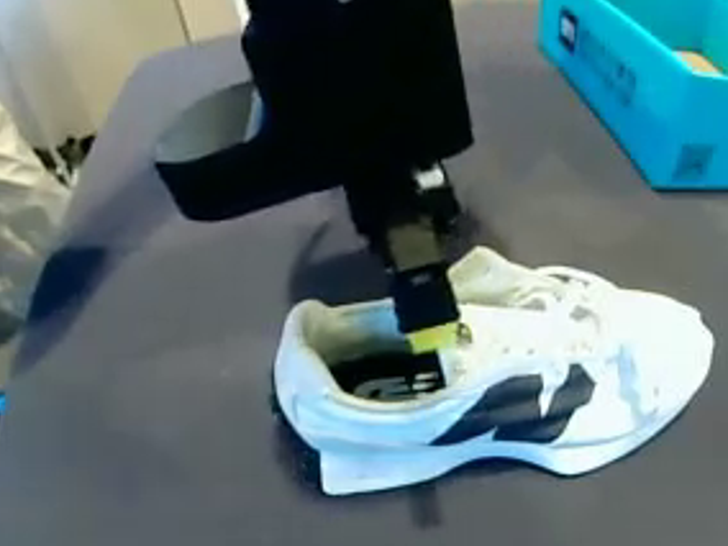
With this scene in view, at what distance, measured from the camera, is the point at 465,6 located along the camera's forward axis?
88.1 centimetres

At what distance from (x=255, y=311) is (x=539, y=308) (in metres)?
0.23

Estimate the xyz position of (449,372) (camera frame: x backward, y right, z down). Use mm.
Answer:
(-271, 44, 51)

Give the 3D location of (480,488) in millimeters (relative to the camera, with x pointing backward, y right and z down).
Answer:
(-312, 74, 133)

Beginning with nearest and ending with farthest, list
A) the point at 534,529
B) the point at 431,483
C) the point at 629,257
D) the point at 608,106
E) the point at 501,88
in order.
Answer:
the point at 534,529 < the point at 431,483 < the point at 629,257 < the point at 608,106 < the point at 501,88

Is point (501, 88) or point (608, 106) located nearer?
point (608, 106)

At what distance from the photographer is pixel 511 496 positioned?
30.6 cm

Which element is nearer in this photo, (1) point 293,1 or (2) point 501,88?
(1) point 293,1

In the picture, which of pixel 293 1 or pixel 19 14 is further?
pixel 19 14

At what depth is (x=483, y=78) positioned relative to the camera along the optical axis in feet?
2.20

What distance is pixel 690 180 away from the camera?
48.3 cm

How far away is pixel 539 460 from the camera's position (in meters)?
0.31

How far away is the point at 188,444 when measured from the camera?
1.166 ft

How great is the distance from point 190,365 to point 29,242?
46.22 inches

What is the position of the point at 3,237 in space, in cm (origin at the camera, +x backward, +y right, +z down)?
(-122.7, -96.0, -15.3)

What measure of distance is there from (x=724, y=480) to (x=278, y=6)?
1.227ft

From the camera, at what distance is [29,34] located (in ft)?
5.81

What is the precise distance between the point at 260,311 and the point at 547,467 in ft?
0.82

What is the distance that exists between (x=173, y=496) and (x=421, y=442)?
0.18m

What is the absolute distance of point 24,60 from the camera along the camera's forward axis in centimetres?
183.4

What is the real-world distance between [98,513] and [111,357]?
0.458 feet

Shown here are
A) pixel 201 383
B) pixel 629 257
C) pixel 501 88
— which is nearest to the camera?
pixel 201 383

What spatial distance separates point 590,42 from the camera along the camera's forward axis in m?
0.57
